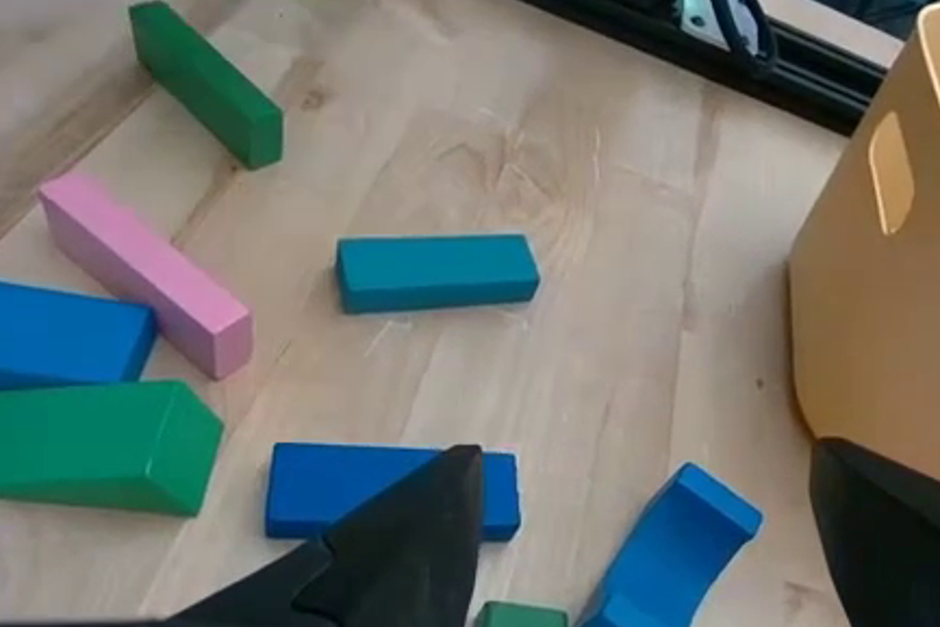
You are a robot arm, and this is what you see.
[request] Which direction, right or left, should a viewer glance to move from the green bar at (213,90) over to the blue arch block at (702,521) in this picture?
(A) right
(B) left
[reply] A
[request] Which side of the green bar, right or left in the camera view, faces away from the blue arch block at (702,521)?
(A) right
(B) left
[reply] B
